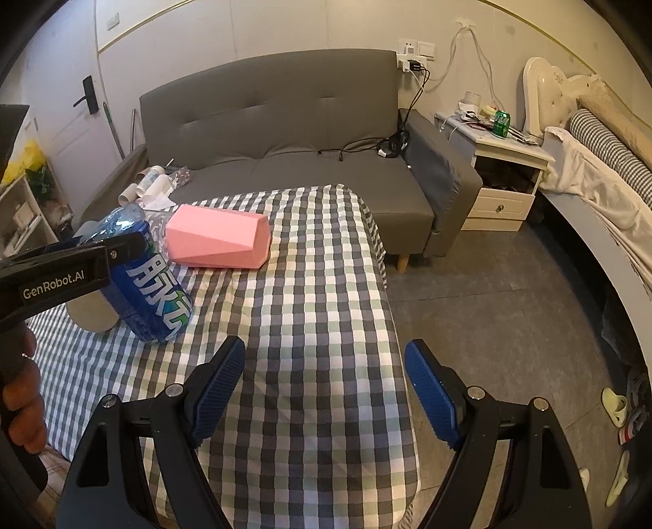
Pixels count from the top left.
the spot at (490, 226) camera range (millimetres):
1014
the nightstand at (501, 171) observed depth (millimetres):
1009
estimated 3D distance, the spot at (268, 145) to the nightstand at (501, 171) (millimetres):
1165
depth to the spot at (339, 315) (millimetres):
206
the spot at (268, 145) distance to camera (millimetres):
924
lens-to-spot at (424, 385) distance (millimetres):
85
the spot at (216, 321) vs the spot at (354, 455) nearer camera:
spot at (354, 455)
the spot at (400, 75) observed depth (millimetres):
797
